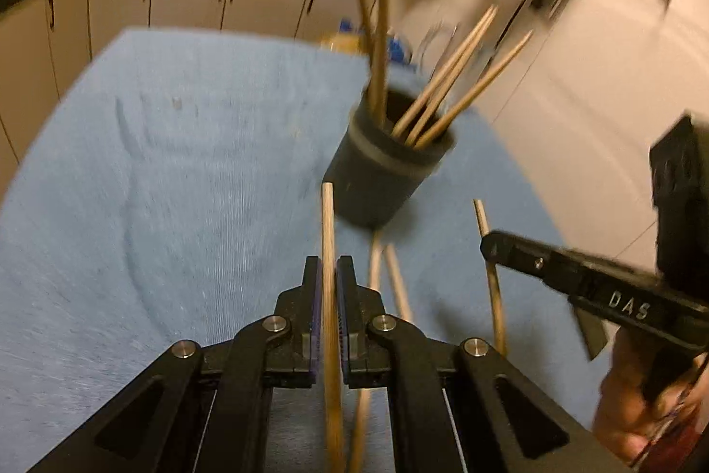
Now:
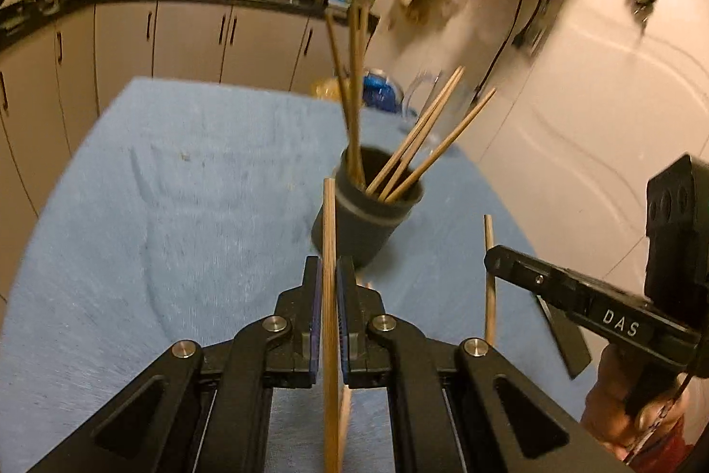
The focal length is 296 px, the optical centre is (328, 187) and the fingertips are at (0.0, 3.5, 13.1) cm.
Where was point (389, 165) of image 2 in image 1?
[414, 110]
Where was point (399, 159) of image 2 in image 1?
[425, 105]
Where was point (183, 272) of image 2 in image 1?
[169, 234]
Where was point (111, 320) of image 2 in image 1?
[84, 296]
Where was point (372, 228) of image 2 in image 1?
[395, 180]
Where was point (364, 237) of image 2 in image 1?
[387, 191]
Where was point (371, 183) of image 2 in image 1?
[395, 126]
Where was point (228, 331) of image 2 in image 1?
[221, 309]
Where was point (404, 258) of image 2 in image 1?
[426, 218]
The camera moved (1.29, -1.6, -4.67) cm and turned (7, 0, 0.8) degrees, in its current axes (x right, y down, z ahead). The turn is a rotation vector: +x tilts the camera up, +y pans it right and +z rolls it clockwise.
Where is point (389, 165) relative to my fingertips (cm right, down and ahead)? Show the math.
In image 1: (414, 110)
Lens distortion: too large to triangulate
Depth by eye: about 29.3 cm
Right of the camera: about 6.2 cm
Down from the camera: about -2.3 cm
From the fingertips = (right, down, depth) - fingertips = (6.2, -2.3, 29.3) - (0.0, 3.5, 13.1) = (6.2, -5.8, 16.2) cm
Between the fingers? no
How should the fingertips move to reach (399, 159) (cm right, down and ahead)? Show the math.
In image 1: (425, 105)
Lens distortion: too large to triangulate
Depth by eye: about 30.1 cm
Right of the camera: about 7.4 cm
Down from the camera: about -2.9 cm
From the fingertips = (right, down, depth) - fingertips = (7.4, -2.9, 30.1) - (0.0, 3.5, 13.1) = (7.4, -6.4, 17.0) cm
Between the fingers? no
